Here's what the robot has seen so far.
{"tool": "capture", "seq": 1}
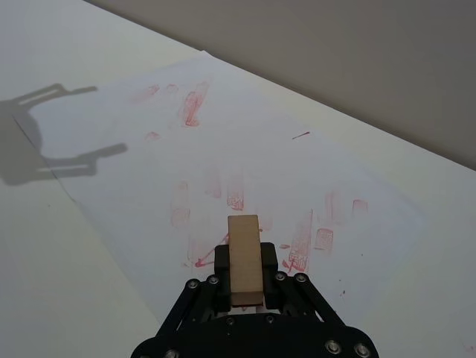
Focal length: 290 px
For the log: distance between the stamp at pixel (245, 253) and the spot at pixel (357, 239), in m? 0.107
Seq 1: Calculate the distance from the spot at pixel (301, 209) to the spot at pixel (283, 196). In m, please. 0.017
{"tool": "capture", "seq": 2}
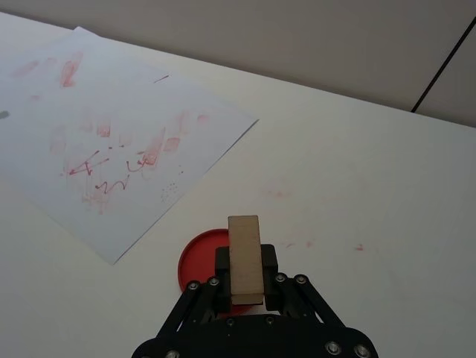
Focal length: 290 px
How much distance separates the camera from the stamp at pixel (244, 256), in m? 0.160
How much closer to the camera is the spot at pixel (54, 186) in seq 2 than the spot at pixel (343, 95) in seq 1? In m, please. 0.071
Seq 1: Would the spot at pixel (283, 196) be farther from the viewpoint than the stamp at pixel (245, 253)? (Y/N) Y.
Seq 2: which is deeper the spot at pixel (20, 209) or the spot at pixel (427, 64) spot at pixel (427, 64)
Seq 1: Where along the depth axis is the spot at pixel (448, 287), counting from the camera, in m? 0.209
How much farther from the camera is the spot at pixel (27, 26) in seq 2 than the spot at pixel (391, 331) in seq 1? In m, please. 0.215
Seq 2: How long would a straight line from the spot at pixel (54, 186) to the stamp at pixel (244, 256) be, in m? 0.199
